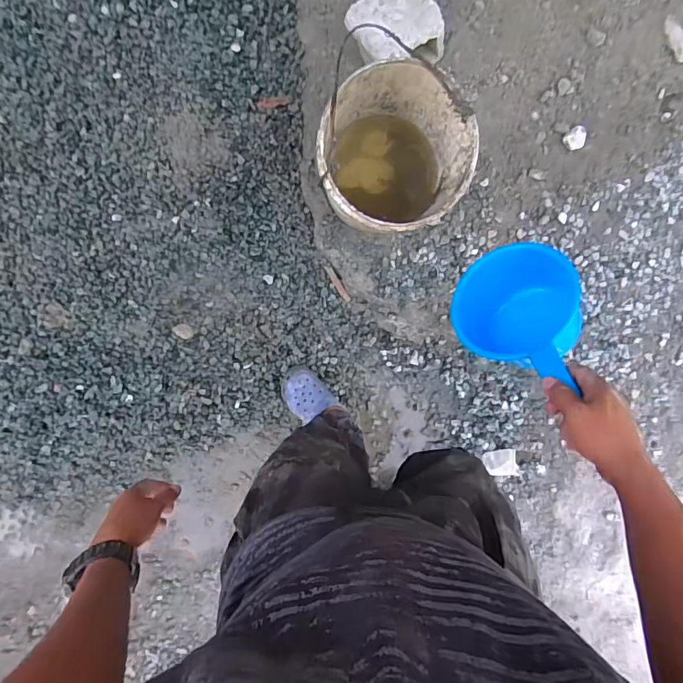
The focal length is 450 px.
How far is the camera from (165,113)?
1.131 metres

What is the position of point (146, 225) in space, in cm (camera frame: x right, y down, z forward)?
(-49.6, -29.5, 115.6)

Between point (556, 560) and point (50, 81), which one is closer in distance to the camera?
point (50, 81)

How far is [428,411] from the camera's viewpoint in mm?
1377

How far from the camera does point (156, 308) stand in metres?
1.157

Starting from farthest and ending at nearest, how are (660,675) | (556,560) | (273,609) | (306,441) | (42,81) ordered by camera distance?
(556,560) > (42,81) > (306,441) > (660,675) > (273,609)

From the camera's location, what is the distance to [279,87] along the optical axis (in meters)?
1.190

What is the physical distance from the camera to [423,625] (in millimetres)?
276

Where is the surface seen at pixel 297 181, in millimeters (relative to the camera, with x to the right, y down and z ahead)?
(-118, -429, 1218)

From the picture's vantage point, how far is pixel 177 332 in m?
1.156

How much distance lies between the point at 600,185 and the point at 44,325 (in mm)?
1472

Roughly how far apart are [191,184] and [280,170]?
0.235 metres

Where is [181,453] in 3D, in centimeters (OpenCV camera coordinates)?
(-45.9, 32.2, 130.5)

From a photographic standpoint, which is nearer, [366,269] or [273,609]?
[273,609]

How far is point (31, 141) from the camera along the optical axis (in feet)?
3.701

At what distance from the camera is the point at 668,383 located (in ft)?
4.263

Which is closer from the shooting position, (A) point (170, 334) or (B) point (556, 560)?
(A) point (170, 334)

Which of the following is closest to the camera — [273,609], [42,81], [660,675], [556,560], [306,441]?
[273,609]

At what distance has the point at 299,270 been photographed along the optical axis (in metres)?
1.268

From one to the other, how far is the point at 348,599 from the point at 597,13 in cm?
137.6

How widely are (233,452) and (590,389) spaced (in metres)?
1.057

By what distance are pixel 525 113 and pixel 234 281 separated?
86.5cm

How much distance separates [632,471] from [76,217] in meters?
1.273
